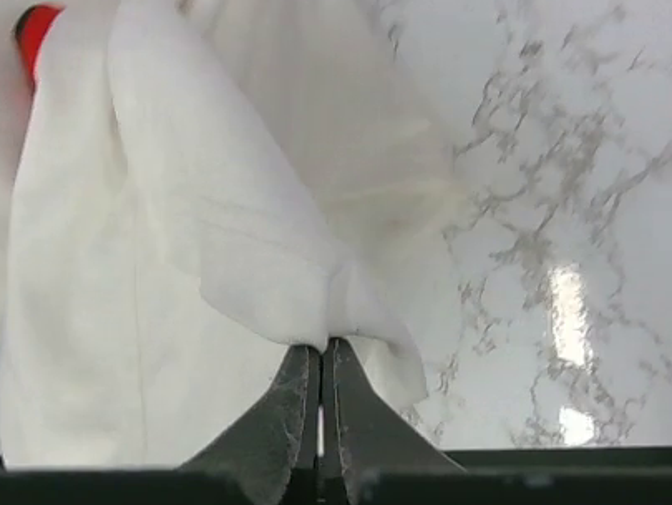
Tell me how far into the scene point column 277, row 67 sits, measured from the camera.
35.5 centimetres from the camera.
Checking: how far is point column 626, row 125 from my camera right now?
It's 36.0 centimetres away.
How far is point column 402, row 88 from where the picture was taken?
It's about 38.5 centimetres away.
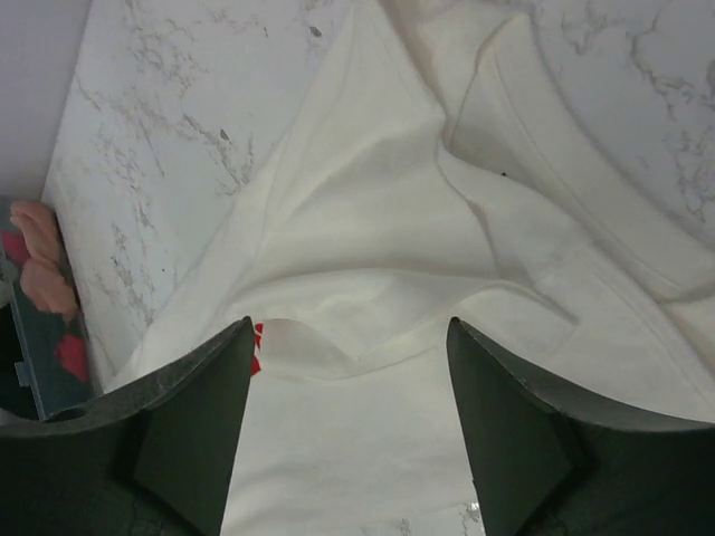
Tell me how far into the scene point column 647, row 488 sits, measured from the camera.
5.3 centimetres from the camera.
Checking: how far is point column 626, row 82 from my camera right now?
It's 18.2 centimetres away.
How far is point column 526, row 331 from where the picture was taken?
It's about 22.3 centimetres away.
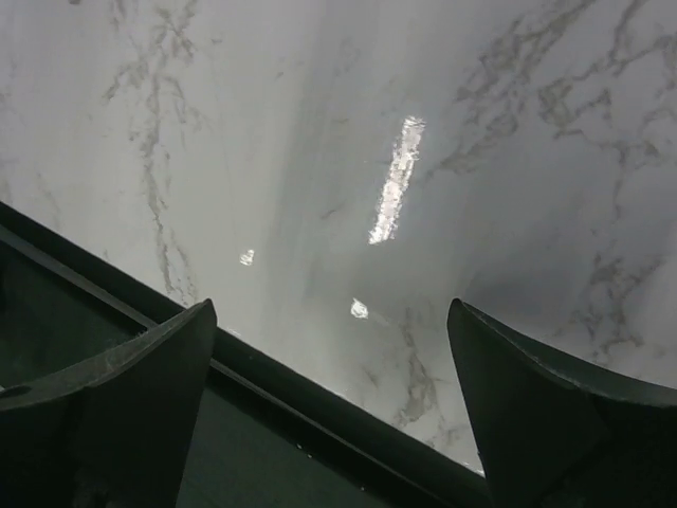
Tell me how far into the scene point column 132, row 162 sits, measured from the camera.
22.2 centimetres from the camera.
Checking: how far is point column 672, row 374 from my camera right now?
It's 12.6 centimetres away.
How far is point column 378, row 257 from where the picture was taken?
It's about 16.5 centimetres away.
